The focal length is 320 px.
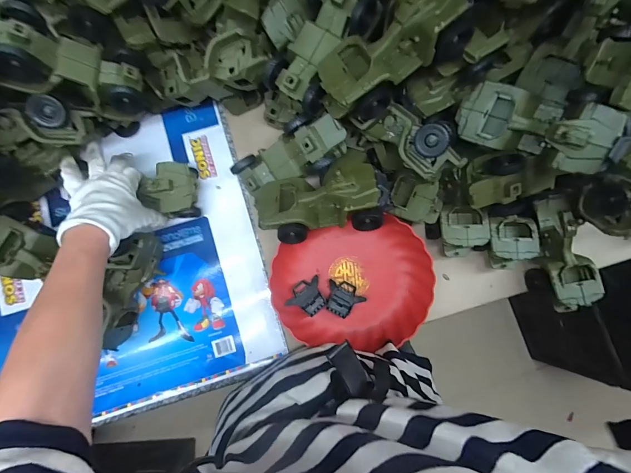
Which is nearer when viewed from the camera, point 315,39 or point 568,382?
point 315,39

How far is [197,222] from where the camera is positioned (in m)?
0.54

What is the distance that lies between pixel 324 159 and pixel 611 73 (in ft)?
1.09

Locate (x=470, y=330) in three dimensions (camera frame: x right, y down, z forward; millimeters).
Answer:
(687, 416, 1398)

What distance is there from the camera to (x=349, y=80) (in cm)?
37.4

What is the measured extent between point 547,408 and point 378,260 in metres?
1.09

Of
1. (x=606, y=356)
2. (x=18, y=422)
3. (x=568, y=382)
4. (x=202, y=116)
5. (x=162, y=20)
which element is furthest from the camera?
(x=568, y=382)

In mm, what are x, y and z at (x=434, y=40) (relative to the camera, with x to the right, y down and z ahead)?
(131, -217, 349)

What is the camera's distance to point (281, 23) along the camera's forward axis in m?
0.43

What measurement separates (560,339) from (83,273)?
1267 millimetres

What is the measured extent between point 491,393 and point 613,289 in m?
0.70

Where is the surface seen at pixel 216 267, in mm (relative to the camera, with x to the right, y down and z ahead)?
(-170, 53, 538)

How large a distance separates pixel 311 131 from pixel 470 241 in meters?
0.30

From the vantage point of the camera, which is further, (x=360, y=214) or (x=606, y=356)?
(x=606, y=356)

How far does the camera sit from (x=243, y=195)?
0.55m

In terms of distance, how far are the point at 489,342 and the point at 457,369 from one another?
20.0cm

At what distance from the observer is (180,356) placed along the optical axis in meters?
0.52

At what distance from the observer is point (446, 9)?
0.34 meters

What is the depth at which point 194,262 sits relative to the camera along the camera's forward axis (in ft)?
1.77

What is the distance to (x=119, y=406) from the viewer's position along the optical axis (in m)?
0.50

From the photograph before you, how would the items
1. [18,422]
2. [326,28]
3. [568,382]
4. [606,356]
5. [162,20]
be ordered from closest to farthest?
[18,422] → [326,28] → [162,20] → [606,356] → [568,382]

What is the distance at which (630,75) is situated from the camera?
12.83 inches
